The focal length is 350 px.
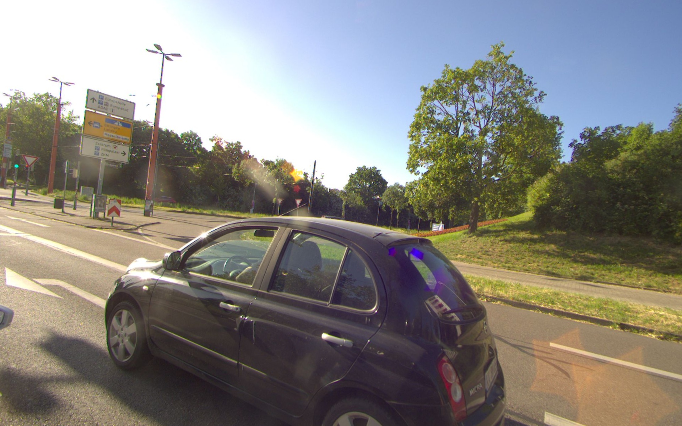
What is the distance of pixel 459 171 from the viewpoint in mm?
18205

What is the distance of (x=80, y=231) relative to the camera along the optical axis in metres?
13.2

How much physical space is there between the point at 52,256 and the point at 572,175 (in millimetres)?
24104

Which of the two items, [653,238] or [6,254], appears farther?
[653,238]

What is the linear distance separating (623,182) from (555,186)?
320 centimetres

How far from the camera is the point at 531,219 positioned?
22497 mm

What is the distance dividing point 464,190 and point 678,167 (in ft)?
33.8

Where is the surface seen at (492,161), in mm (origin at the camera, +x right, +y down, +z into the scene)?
(7889, -3101, 18389)

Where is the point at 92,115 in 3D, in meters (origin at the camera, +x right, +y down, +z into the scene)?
(-12.70, -5.26, 17.83)

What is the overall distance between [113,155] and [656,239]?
2739cm

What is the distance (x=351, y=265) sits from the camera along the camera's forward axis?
306 cm

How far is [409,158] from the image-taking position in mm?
23298

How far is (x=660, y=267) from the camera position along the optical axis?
1457 cm

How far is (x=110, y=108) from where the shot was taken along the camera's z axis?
60.2ft

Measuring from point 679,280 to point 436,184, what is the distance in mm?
10540

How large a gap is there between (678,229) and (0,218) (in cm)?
2931

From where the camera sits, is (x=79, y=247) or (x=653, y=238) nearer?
(x=79, y=247)

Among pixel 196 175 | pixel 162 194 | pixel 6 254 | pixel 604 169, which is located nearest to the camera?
pixel 6 254

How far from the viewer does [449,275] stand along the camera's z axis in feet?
8.04

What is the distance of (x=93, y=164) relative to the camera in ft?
192

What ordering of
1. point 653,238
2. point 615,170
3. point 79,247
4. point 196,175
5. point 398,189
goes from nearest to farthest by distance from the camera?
point 79,247 → point 653,238 → point 615,170 → point 398,189 → point 196,175

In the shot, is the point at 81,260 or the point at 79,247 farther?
the point at 79,247

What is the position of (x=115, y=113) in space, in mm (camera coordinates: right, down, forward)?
(-12014, -5548, 18569)
